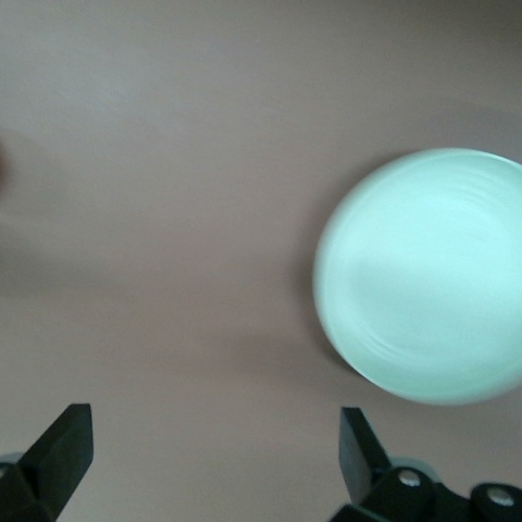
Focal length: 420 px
Operator check: the green plate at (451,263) left or right of TCP? -> Right
Along the tool's pointing axis, how far past the tip is the green plate (cm)? Round it. Write numbers in words. -> Twenty-two centimetres
